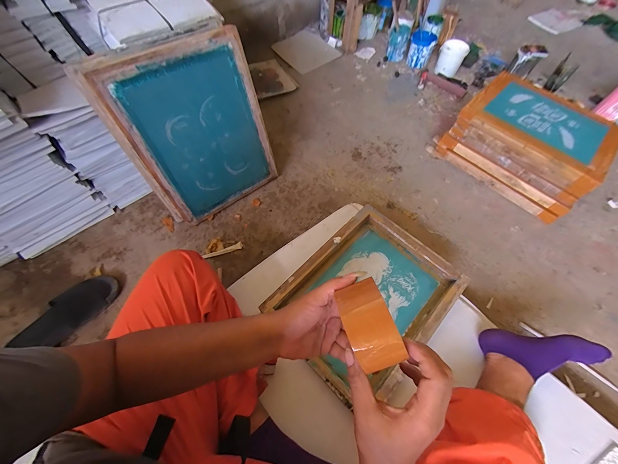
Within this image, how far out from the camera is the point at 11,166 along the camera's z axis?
0.645 meters

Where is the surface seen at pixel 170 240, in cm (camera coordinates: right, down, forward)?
(-45.0, 2.8, 85.2)

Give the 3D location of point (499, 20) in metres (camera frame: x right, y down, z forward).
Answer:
(1.082, -1.199, 1.487)

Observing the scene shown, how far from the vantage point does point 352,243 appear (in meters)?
0.797

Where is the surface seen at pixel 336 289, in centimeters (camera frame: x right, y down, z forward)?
(3.3, 6.9, 31.5)

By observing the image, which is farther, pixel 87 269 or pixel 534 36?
pixel 534 36

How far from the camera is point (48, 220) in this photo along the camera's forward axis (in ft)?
2.502

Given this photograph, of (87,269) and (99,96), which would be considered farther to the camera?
(87,269)

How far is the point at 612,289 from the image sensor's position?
31.32 inches

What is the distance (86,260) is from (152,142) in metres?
0.440

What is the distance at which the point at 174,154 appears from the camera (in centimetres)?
71.6

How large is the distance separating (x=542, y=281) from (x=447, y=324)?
0.384 meters

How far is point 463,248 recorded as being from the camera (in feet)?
2.846

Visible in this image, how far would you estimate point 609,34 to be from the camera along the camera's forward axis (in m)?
1.375

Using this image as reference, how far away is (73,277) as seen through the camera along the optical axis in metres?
0.762

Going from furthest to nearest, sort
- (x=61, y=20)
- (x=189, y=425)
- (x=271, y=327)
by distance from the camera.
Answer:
(x=61, y=20), (x=189, y=425), (x=271, y=327)

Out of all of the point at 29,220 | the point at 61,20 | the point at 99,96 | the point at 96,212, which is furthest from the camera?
the point at 96,212

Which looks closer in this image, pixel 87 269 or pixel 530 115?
pixel 87 269

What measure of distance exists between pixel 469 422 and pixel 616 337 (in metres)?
0.591

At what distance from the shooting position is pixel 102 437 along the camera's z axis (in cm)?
41.0

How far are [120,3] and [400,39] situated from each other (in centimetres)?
113.6

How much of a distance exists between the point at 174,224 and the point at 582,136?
52.43 inches

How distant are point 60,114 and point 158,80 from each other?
0.873 feet
